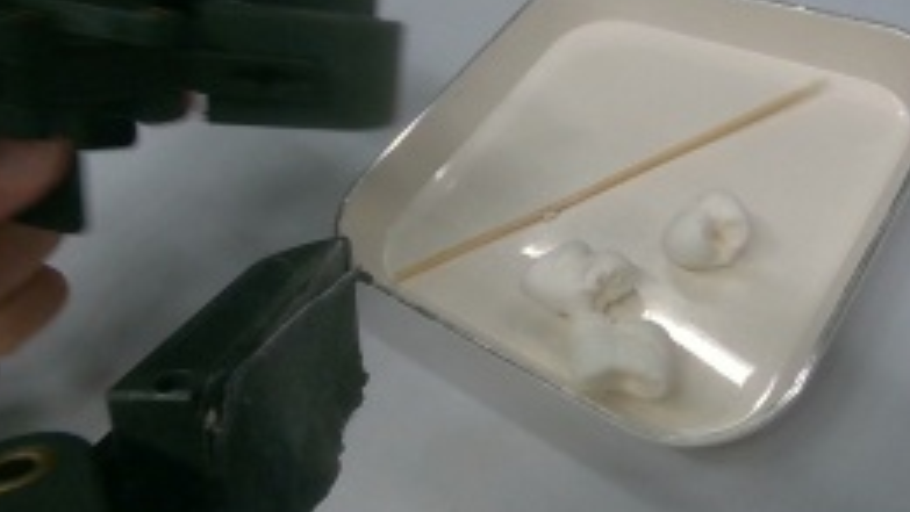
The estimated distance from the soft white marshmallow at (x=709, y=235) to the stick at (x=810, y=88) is 2.8in.
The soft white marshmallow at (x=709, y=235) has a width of 0.9in.
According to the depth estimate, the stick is 9.7in from the camera.
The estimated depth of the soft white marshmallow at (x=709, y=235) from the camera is 8.3in.
